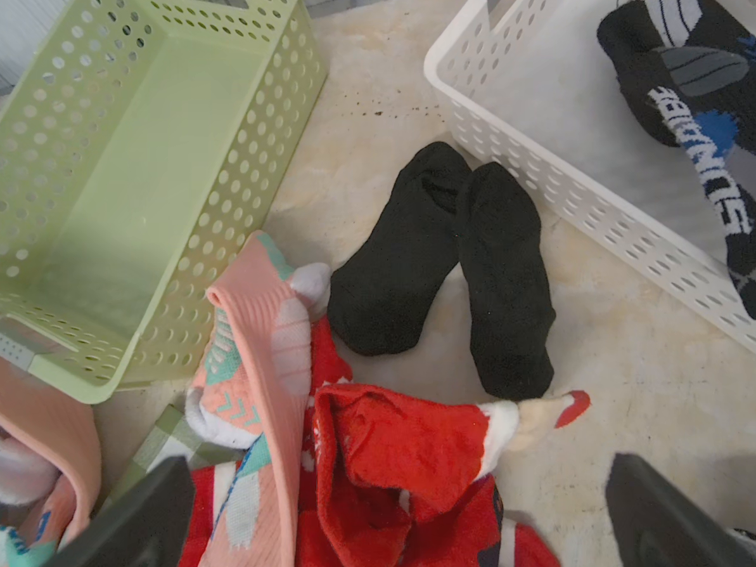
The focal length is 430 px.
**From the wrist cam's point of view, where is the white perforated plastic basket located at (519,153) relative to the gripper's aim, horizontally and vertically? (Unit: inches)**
2.7 right, 0.2 up

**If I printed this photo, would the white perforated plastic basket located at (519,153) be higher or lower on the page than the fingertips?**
higher

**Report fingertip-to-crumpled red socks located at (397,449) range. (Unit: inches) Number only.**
5.0

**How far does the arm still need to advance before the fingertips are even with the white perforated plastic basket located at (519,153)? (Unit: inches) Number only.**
7.3

